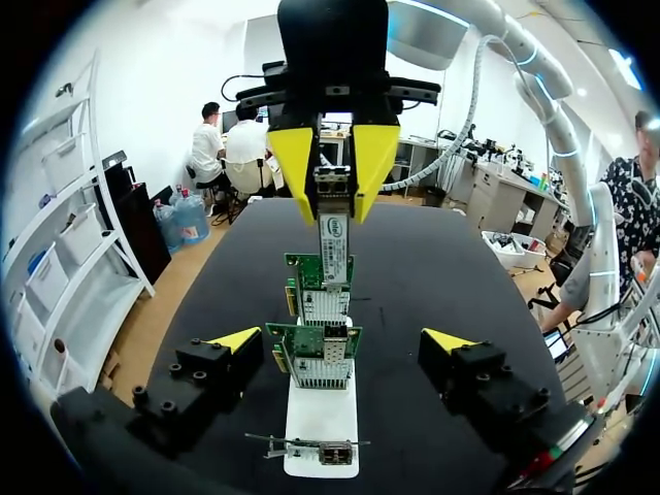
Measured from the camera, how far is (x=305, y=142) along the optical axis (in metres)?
0.117

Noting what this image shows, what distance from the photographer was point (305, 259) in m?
0.200

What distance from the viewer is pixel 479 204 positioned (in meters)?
1.695

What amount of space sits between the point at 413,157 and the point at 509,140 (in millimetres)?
1625

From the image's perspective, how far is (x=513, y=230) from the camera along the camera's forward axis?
67.16 inches

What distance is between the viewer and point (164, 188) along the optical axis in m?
1.647

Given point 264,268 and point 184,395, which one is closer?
point 184,395

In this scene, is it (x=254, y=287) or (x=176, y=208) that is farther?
(x=176, y=208)

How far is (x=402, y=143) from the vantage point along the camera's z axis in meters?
2.331

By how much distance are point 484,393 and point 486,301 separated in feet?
1.268

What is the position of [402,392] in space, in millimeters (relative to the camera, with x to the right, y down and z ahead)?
(80, 178, 227)

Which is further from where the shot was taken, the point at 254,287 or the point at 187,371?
the point at 254,287

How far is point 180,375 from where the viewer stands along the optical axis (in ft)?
0.175

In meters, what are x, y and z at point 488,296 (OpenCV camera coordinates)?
(0.297, 0.089, 0.356)

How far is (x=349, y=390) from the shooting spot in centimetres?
22.5

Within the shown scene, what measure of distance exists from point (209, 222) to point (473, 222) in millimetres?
2658

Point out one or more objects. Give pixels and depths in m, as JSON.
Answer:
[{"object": "silver optical module", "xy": [332, 242], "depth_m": 0.132}]

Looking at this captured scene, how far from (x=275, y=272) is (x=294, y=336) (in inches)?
10.23
